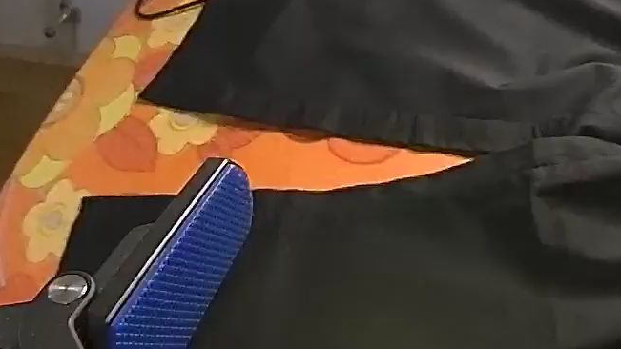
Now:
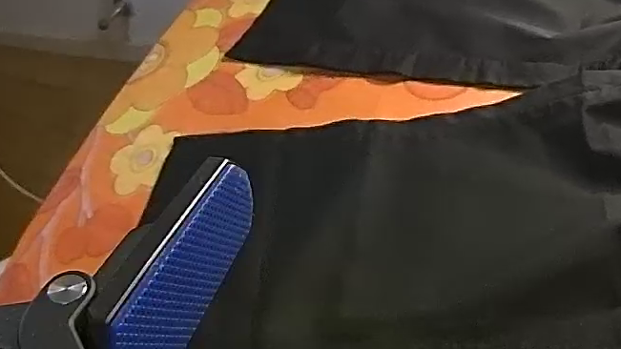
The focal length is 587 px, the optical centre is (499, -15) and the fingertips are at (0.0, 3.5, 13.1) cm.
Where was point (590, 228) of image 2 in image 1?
out of view
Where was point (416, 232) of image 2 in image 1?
[328, 342]
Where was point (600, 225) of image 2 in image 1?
out of view
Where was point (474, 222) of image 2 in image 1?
[396, 333]
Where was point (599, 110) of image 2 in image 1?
[552, 192]
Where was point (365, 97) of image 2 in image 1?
[282, 159]
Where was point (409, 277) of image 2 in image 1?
out of view
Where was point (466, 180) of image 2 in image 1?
[387, 277]
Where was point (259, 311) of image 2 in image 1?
out of view
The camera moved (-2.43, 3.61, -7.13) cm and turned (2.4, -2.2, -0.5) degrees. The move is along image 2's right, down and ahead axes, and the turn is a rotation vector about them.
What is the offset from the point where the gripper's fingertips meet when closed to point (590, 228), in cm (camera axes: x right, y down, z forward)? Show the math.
Same point in image 1: out of view, so can't triangulate
Depth by eye ≈ 27.0 cm
Right of the camera ≈ 4.5 cm
Down from the camera ≈ 12.0 cm
Offset = (right, down, depth) − fingertips = (4.5, 12.0, 27.0) − (0.0, 3.5, 13.1) = (4.5, 8.5, 13.9) cm
Between the fingers? no
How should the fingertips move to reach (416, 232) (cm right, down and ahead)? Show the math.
Same point in image 1: (328, 342)
Lens distortion: too large to triangulate
Depth by eye ≈ 28.2 cm
Right of the camera ≈ -4.3 cm
Down from the camera ≈ 12.7 cm
Offset = (right, down, depth) − fingertips = (-4.3, 12.7, 28.2) − (0.0, 3.5, 13.1) = (-4.3, 9.2, 15.1) cm
Between the fingers? no
